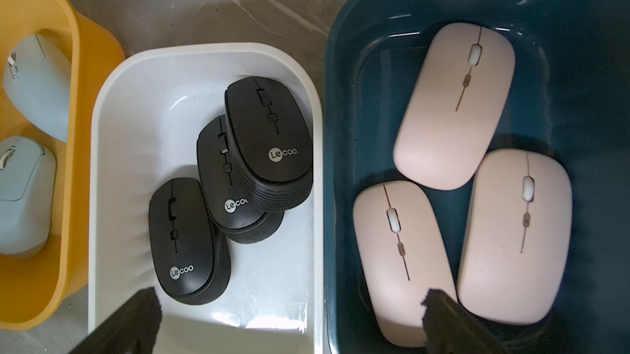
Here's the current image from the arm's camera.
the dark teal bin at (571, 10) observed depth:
17 cm
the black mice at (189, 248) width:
6 cm
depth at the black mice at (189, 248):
23 cm
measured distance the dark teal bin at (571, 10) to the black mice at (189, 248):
29 cm
